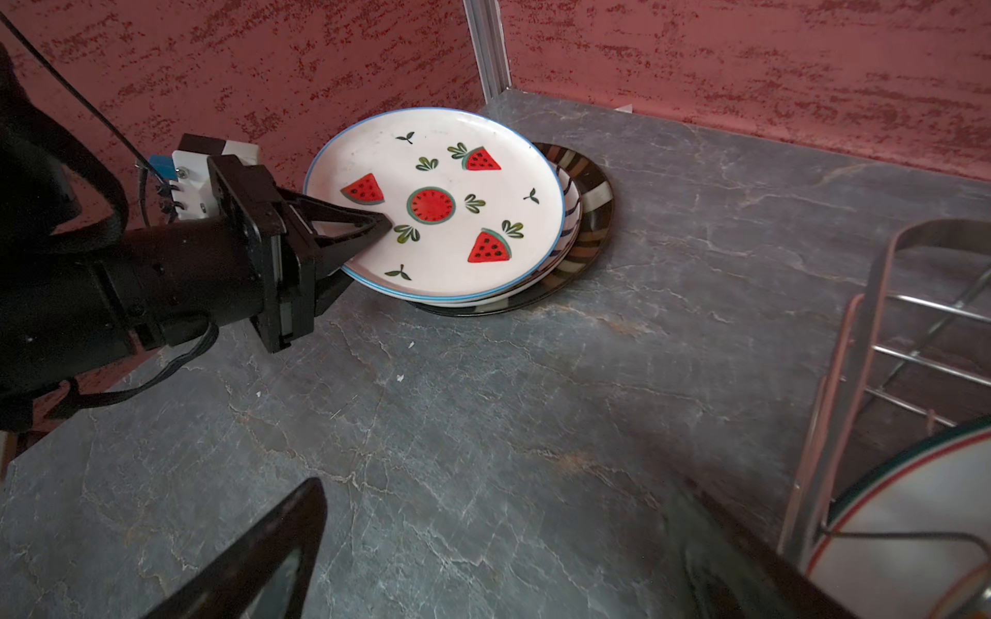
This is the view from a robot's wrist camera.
Do you need to move left to be aligned with the watermelon plate seen at (434,204)? Answer yes or no.
yes
By how much should the gripper move forward to bring its tips level with the watermelon plate seen at (434,204)? Tell me briefly.
About 0.234 meters.
If I want the jaws centered on the watermelon plate seen at (434,204) vertically in the wrist view, how far up or down do I go? Answer in a sentence.
I'd say 0.024 meters up.
